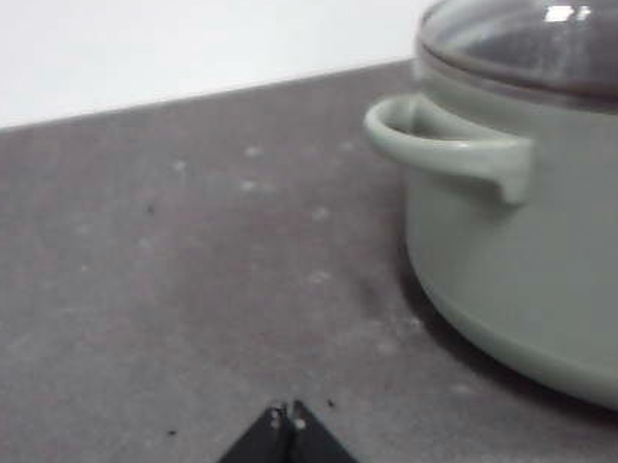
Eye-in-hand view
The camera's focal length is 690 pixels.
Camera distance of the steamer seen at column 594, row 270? Around 24.1 centimetres.
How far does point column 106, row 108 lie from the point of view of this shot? It's roughly 76.9 centimetres from the lens.
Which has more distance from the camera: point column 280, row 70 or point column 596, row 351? Point column 280, row 70, by depth.
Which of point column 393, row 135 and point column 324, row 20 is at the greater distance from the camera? Point column 324, row 20 is more distant.
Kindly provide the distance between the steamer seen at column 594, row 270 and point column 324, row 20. I get 60.3 centimetres.
